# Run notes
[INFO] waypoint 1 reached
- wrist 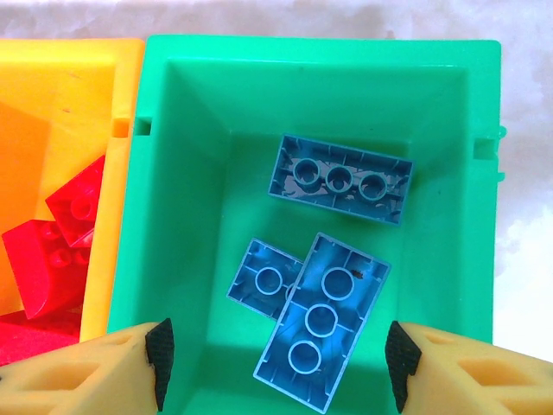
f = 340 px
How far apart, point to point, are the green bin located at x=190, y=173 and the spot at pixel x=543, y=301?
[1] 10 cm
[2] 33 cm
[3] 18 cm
[3] 18 cm

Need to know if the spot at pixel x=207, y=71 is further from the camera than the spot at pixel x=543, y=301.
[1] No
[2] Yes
[1] No

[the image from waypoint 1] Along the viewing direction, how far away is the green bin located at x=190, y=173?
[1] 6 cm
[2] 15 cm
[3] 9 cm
[2] 15 cm

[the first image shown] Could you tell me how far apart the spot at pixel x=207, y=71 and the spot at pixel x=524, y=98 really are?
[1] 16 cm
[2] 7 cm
[1] 16 cm

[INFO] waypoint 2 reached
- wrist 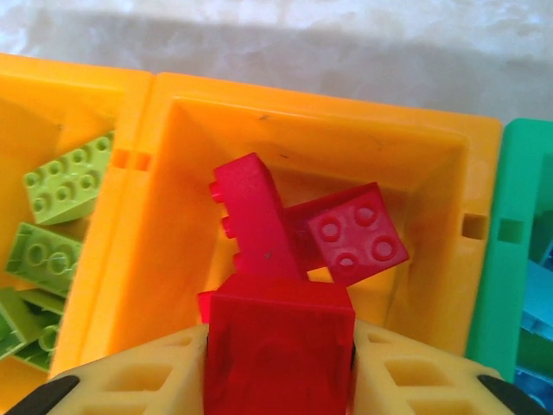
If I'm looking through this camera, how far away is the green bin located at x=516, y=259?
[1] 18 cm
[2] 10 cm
[2] 10 cm

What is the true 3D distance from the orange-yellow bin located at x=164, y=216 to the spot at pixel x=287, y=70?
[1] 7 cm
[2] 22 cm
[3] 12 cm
[3] 12 cm

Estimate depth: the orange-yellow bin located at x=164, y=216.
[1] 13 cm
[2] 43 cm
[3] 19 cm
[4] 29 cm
[1] 13 cm

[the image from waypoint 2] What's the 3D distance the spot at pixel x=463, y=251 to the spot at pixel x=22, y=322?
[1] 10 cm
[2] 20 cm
[2] 20 cm

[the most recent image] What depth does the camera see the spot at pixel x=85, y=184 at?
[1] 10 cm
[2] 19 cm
[2] 19 cm

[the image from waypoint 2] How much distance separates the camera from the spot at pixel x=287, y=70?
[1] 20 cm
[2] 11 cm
[1] 20 cm

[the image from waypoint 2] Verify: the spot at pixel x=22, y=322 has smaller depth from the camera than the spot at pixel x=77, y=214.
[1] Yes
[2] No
[1] Yes

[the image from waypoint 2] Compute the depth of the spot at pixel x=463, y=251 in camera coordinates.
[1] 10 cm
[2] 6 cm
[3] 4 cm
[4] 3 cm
[1] 10 cm

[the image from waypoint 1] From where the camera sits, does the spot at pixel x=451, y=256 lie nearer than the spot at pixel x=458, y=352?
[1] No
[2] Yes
[1] No

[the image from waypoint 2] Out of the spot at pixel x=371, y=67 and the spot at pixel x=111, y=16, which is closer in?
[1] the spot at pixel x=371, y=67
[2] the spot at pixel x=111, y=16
[1] the spot at pixel x=371, y=67

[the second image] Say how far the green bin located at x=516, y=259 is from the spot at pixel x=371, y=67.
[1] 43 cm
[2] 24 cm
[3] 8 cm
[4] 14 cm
[4] 14 cm

